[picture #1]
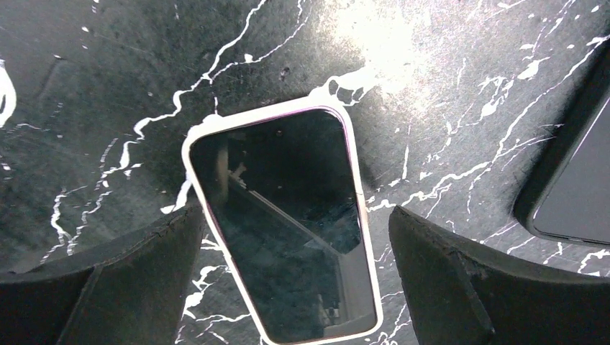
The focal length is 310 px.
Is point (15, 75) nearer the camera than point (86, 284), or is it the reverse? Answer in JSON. {"answer": "point (86, 284)"}
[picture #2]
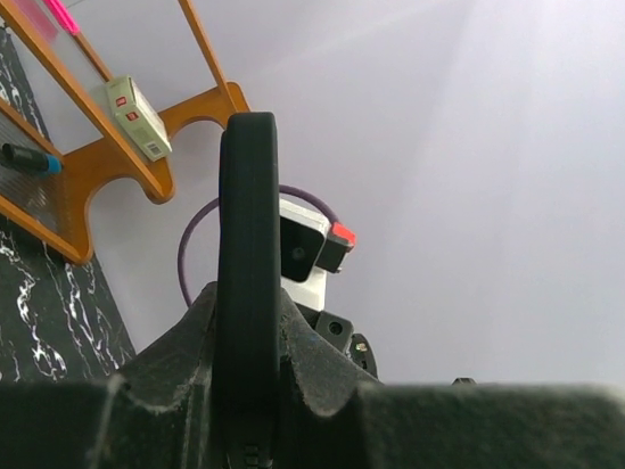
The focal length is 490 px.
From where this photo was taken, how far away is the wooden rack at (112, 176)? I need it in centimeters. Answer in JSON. {"answer_cm": 67.7}
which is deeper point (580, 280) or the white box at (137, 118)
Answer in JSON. {"answer": "point (580, 280)"}
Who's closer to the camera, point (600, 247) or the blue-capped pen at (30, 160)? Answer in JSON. {"answer": "blue-capped pen at (30, 160)"}
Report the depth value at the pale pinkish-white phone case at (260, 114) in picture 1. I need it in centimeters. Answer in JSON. {"answer_cm": 13.5}
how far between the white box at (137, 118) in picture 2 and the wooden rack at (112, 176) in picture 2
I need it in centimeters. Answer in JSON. {"answer_cm": 13.3}
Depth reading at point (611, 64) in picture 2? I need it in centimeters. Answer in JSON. {"answer_cm": 80.2}
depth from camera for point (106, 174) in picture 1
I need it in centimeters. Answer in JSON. {"answer_cm": 15.1}
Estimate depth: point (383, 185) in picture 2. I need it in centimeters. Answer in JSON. {"answer_cm": 79.6}
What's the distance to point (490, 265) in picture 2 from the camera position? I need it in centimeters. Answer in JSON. {"answer_cm": 80.0}
